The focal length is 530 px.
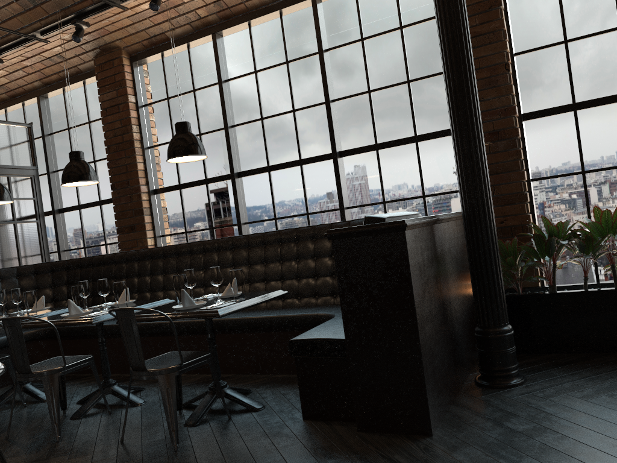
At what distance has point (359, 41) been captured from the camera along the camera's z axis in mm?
5152

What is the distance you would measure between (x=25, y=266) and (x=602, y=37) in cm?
629

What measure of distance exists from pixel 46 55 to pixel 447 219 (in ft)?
17.7

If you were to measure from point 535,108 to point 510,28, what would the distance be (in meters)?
0.71

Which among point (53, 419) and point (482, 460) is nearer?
point (482, 460)

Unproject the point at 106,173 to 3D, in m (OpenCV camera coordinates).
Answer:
(-2.56, -0.74, 6.78)

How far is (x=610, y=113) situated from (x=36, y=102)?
688cm

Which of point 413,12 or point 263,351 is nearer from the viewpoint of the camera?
point 263,351

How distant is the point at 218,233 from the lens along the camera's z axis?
605 centimetres

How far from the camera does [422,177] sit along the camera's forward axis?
4.95 metres

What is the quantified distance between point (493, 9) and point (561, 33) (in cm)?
59

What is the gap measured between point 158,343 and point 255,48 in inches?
125

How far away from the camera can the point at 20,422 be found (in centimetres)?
411

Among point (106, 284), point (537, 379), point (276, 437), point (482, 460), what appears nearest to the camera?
point (482, 460)

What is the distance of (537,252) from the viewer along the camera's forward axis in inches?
161

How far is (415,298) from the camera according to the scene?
2844 mm

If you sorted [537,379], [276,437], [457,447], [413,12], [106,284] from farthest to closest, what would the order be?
[413,12], [106,284], [537,379], [276,437], [457,447]

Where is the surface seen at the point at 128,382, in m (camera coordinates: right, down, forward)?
(-1.66, 1.39, 4.92)

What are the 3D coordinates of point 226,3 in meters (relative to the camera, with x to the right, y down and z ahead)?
(-0.85, -2.36, 5.53)

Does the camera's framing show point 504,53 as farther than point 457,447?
Yes

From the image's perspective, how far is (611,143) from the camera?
4.26 metres

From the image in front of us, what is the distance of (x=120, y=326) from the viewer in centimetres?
325

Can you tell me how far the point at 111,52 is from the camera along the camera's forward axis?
20.8 feet
